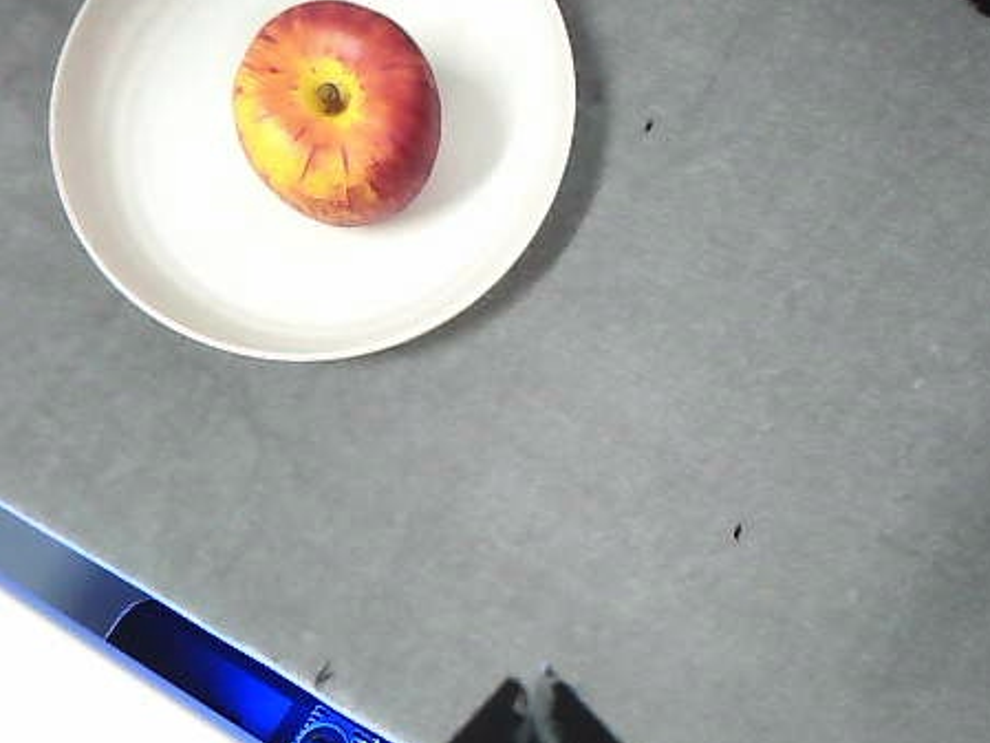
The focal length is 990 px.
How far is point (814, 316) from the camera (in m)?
0.379
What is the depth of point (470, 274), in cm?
37.5
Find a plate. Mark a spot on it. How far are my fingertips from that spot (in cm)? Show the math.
Where the fingertips would meet: at (543, 700), depth ≈ 13.4 cm
Plate: at (177, 223), depth ≈ 39.2 cm
Forward = object depth − fingertip depth = 39.2 − 13.4 = 25.8 cm
Right of the fingertips ≈ -14.4 cm
Down from the fingertips ≈ -13.8 cm
Straight-line distance = √(forward² + right² + down²) = √(25.8² + (-14.4)² + (-13.8)²) = 32.6 cm
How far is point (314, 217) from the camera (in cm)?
36.4
